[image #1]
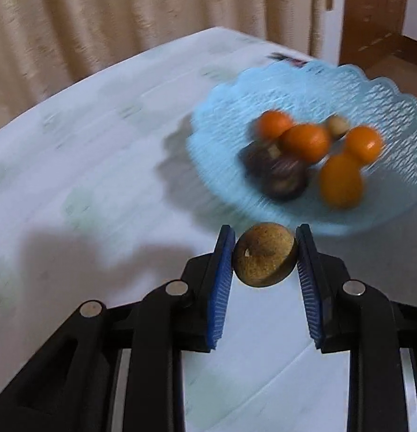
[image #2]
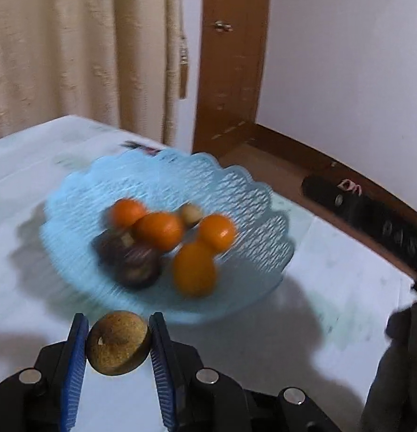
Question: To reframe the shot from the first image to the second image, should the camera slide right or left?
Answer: right

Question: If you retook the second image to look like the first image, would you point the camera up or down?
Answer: down

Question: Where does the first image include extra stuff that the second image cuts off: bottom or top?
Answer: bottom

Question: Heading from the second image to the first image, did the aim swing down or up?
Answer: down

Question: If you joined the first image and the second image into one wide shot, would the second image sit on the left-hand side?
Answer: no

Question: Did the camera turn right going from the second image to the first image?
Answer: no

